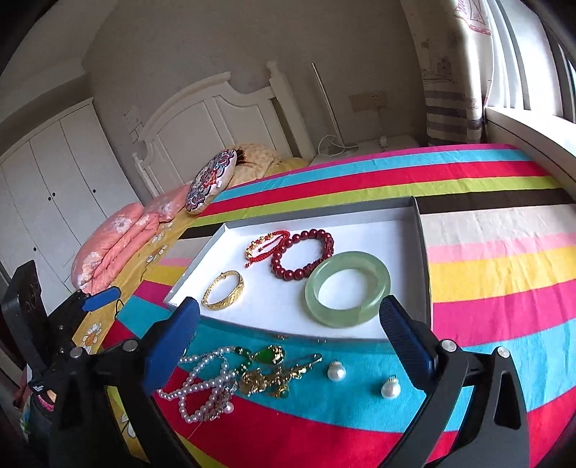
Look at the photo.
The estimated depth of point x=207, y=203 from the camera is 0.981 m.
The depth of point x=207, y=66 is 0.958 m.
Looking through the camera, point x=313, y=153 is about 1.128 m away.
